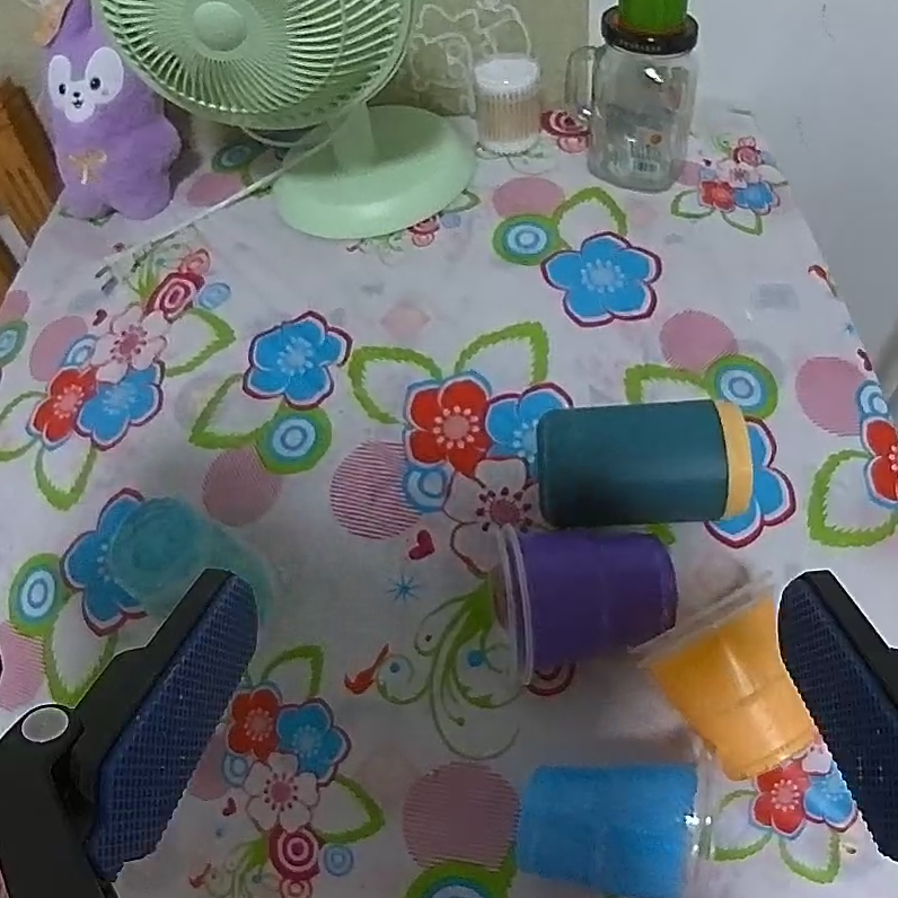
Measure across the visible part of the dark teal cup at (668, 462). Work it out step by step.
Physical size ≈ 11.2 cm
Edge pixels: (534, 470), (754, 458)
Apparent size = √((754 − 534)² + (470 − 458)²) = 220 px
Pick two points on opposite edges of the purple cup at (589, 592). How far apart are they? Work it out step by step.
Physical size ≈ 6.0 cm
Edge pixels: (588, 530), (591, 660)
Apparent size = √((591 − 588)² + (660 − 530)²) = 130 px
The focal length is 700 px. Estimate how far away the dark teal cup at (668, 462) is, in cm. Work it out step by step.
Depth = focal length × physical size / apparent size = 700 × 11.2 / 220 = 35.6 cm
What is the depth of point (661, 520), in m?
0.352
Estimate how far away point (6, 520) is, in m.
0.384
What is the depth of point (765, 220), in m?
0.527
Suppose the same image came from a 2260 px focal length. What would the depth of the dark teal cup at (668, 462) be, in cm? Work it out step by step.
Depth = focal length × physical size / apparent size = 2260 × 11.2 / 220 = 115.1 cm
